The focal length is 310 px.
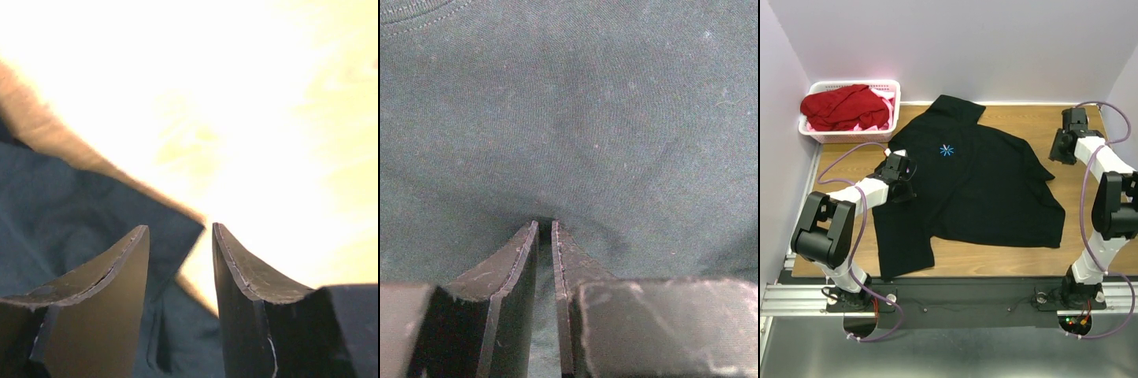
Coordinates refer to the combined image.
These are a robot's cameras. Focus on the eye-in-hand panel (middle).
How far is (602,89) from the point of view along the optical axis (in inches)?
5.26

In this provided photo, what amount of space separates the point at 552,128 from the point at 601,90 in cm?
2.6

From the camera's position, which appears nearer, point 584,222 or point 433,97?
point 433,97

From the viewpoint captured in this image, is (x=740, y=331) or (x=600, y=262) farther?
(x=600, y=262)

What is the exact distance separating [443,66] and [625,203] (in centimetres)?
10.0

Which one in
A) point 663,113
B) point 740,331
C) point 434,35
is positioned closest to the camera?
point 740,331

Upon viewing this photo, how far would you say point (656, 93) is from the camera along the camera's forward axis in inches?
5.40

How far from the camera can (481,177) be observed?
13.6 centimetres

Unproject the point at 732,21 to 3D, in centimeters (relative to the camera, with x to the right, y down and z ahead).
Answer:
(7.0, -7.2, 13.5)

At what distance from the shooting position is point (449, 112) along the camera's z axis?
0.125 m

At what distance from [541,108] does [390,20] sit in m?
0.065

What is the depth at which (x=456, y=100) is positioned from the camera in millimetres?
124

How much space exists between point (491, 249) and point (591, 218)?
6.1 centimetres

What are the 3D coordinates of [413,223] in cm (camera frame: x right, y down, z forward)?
(-7.1, 1.6, 13.7)

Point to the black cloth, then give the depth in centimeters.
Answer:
[555,119], 13.4 centimeters

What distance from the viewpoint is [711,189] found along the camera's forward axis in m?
0.156

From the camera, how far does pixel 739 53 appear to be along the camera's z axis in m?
0.140

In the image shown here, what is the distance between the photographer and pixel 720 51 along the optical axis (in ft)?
0.454
